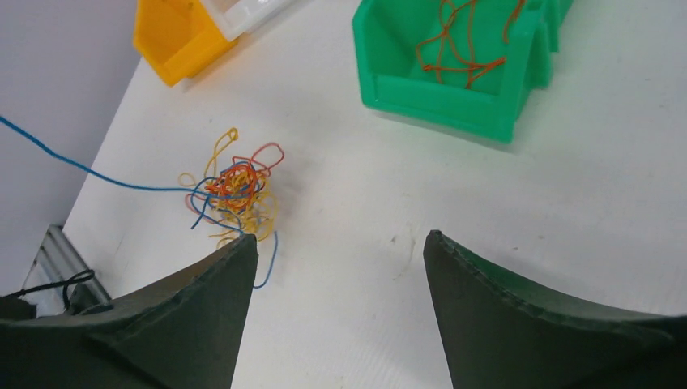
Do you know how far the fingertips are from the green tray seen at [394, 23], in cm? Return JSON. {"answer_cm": 19}
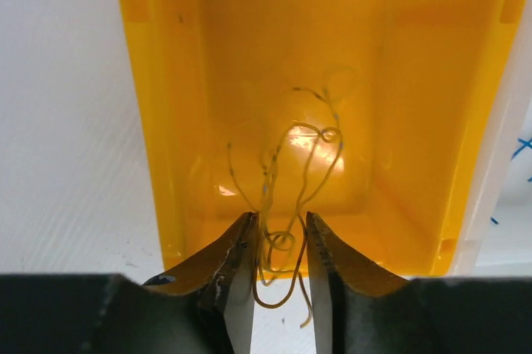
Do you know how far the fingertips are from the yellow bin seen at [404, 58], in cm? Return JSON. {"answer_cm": 9}
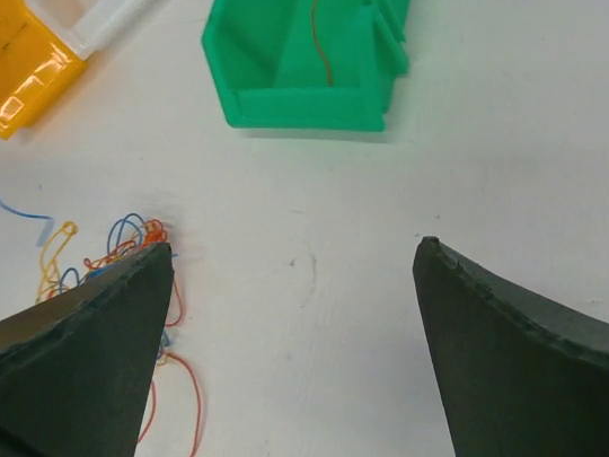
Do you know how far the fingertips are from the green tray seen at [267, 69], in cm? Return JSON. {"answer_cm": 26}
